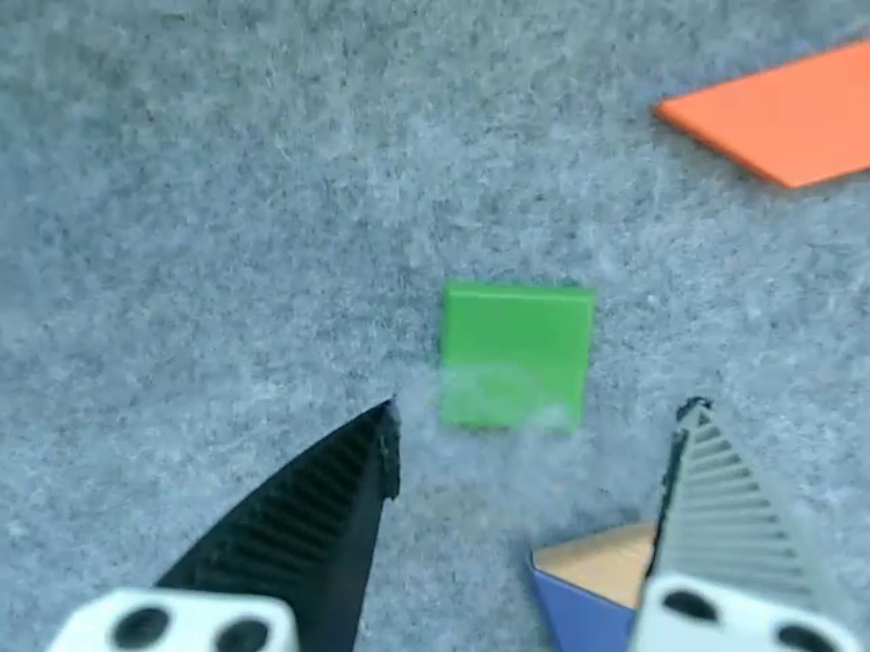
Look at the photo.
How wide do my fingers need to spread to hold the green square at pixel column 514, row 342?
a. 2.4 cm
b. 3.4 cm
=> b.
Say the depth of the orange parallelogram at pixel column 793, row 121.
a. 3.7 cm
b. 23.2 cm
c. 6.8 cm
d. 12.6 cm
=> d.
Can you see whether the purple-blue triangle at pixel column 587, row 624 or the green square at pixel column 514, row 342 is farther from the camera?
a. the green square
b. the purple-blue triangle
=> b.
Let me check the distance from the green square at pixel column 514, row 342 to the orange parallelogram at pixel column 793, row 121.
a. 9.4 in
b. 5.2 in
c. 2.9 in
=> c.
